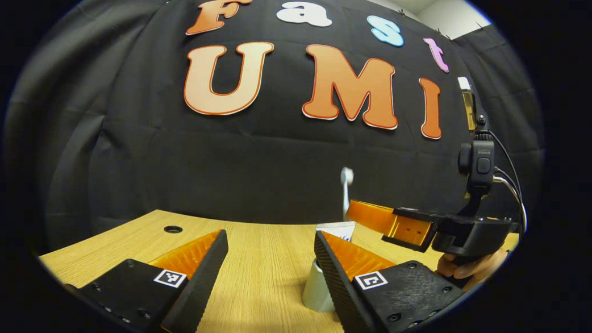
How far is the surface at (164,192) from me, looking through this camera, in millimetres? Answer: around 542 millimetres
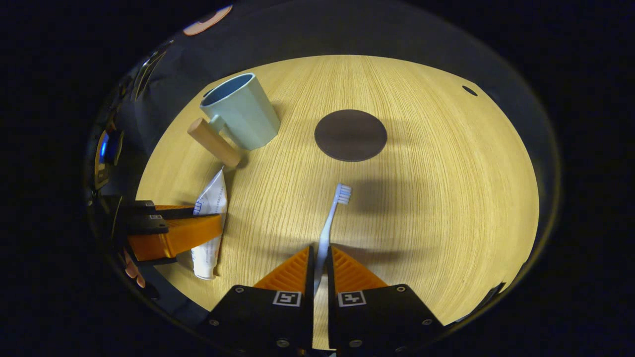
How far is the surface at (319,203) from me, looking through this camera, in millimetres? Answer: around 166 millimetres
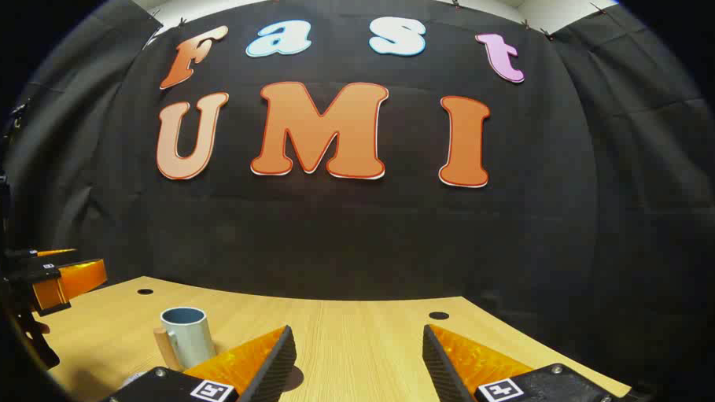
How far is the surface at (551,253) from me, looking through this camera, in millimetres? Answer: around 608 millimetres
